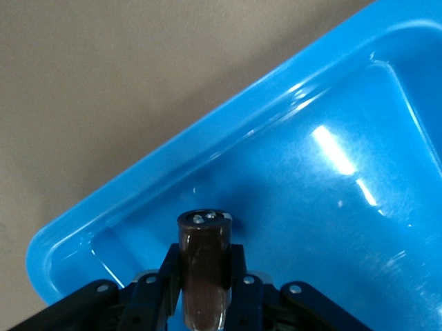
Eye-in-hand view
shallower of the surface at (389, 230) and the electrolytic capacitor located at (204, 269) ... the electrolytic capacitor located at (204, 269)
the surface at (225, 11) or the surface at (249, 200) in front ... the surface at (225, 11)
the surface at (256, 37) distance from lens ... 139mm
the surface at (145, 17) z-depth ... 139mm
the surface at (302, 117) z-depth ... 145mm
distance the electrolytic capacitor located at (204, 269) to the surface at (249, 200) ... 48mm
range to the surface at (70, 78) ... 150mm
